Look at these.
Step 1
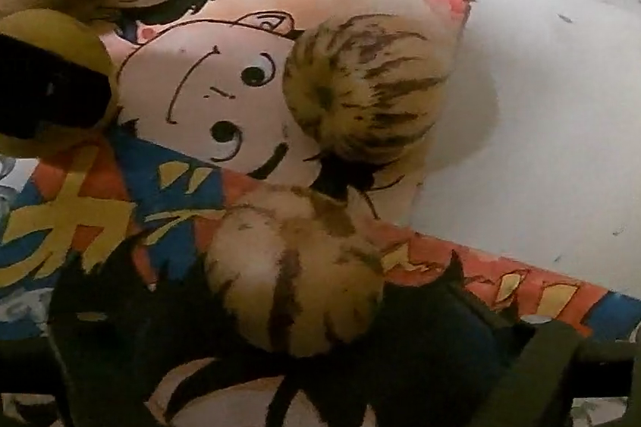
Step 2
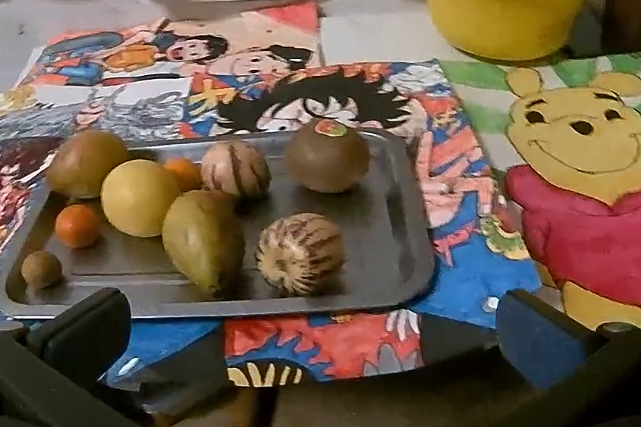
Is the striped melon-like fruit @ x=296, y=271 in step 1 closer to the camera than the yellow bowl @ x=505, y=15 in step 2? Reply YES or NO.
YES.
